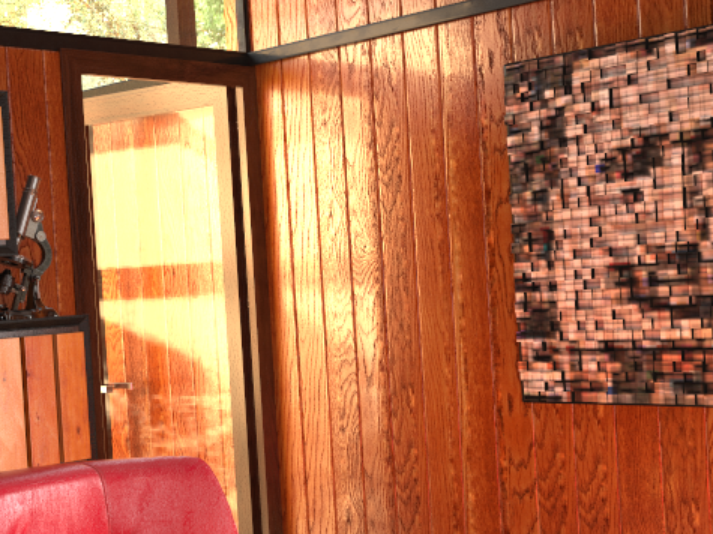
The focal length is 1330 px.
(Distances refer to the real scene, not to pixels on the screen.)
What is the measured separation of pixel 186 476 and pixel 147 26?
1897 millimetres

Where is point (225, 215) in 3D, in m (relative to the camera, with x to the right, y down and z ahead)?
(-0.41, -0.16, 4.15)

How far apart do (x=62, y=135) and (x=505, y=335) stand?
1.30 m

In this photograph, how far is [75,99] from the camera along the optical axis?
11.8ft

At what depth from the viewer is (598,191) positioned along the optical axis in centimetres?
330

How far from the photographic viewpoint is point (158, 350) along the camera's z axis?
4318 millimetres

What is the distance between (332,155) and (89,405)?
1144 millimetres

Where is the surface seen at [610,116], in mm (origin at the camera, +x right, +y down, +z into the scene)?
(601, -359, 3272)

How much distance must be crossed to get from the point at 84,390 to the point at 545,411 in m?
1.19

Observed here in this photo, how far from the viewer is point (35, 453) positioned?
307 cm

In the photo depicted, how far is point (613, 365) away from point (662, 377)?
126 mm

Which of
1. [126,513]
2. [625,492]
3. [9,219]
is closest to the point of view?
[126,513]

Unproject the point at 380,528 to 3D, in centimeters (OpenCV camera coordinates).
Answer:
(7, 76, 387)

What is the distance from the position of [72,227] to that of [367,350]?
0.93 m

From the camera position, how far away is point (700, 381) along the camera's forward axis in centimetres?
314

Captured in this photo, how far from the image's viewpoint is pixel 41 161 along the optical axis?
3514 mm

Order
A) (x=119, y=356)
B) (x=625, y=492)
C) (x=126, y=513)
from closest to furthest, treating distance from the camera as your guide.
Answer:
(x=126, y=513) → (x=625, y=492) → (x=119, y=356)

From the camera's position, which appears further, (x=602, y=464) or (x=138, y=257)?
(x=138, y=257)

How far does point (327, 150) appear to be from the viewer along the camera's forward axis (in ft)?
13.0

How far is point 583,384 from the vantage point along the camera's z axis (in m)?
3.35

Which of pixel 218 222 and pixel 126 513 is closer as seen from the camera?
pixel 126 513

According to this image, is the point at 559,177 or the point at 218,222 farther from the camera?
the point at 218,222

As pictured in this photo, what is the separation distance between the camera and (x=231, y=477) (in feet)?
13.7
